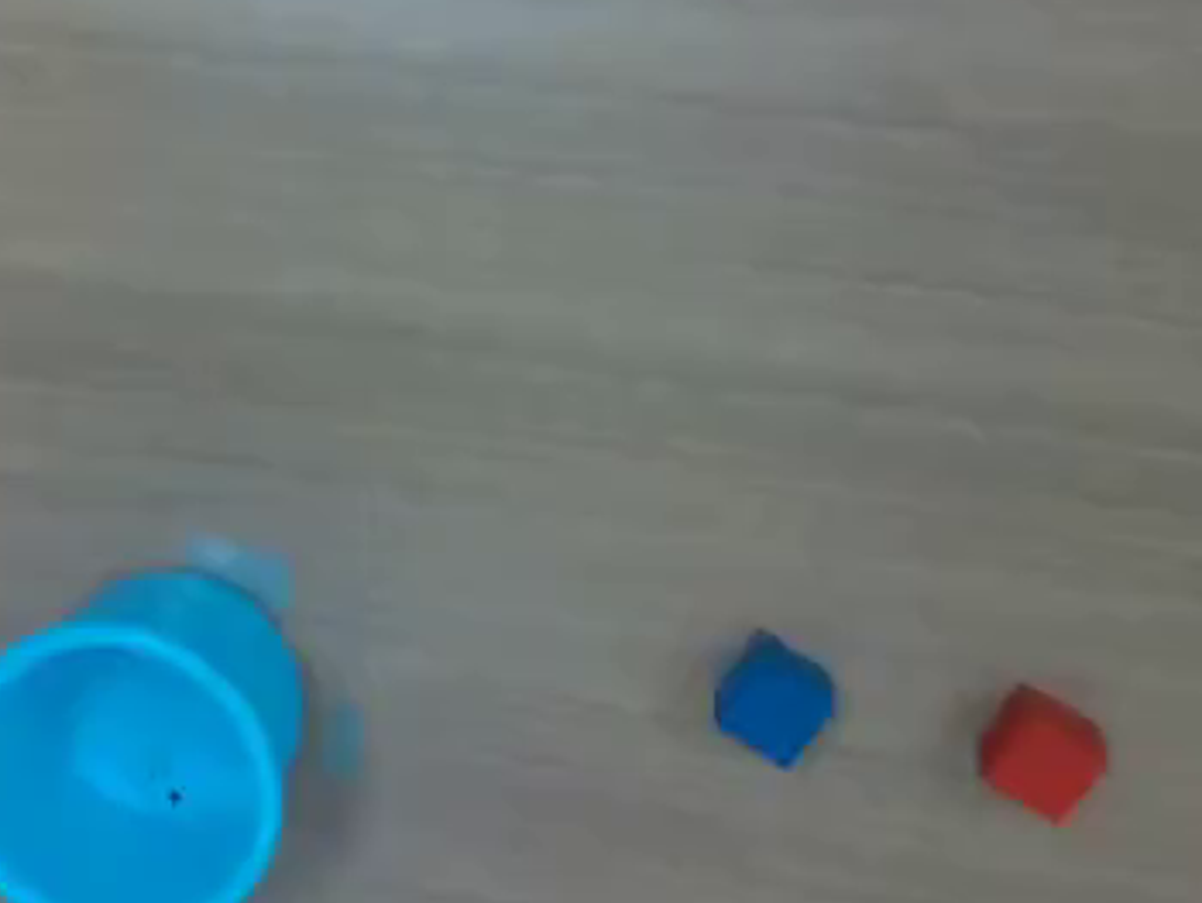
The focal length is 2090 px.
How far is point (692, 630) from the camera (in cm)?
63.5
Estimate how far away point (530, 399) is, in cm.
62.9
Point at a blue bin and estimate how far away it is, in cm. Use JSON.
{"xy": [121, 774], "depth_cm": 67.7}
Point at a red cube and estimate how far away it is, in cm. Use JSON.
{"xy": [1042, 750], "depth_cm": 59.5}
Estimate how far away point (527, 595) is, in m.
0.643
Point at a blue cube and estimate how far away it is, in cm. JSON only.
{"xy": [774, 698], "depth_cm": 60.7}
